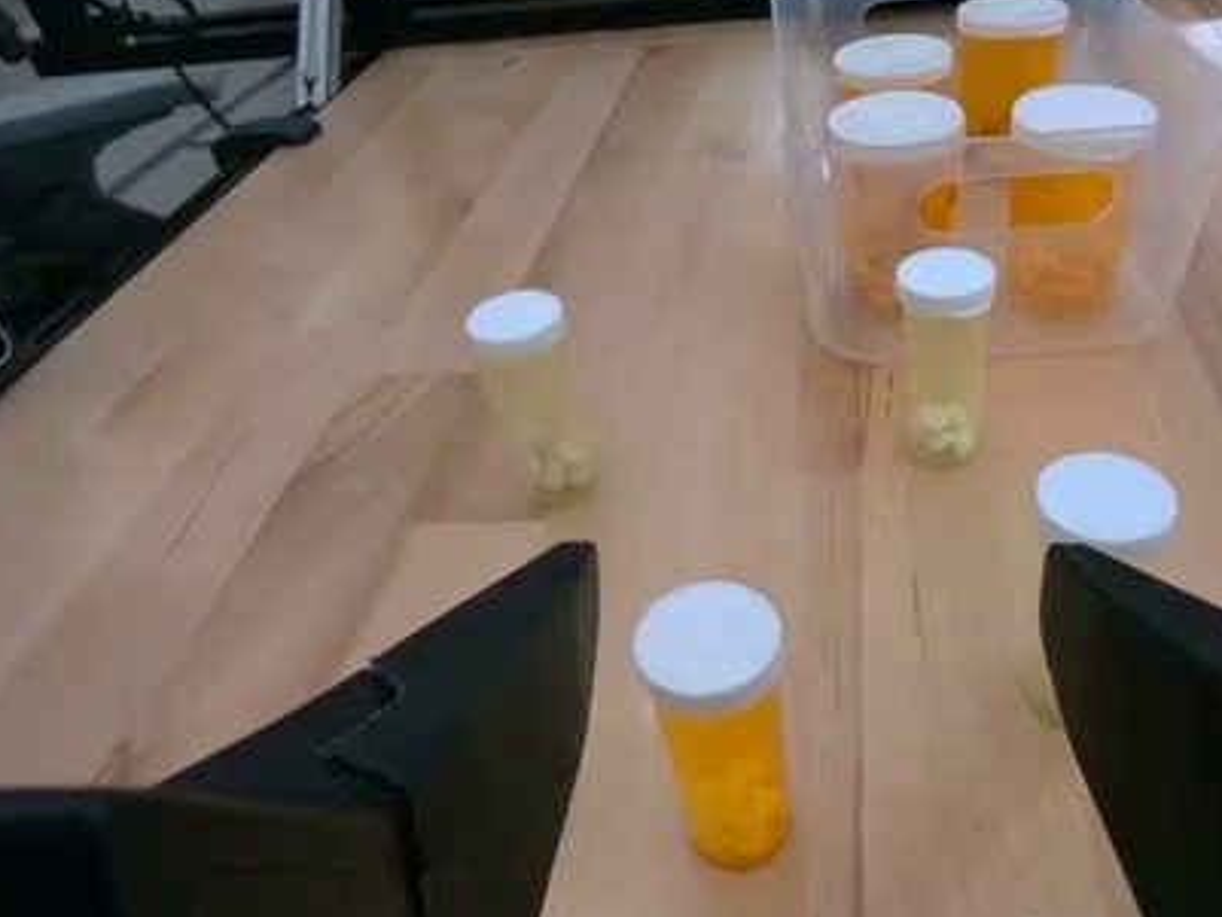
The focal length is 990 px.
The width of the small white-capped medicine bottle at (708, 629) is 2.0 centimetres.
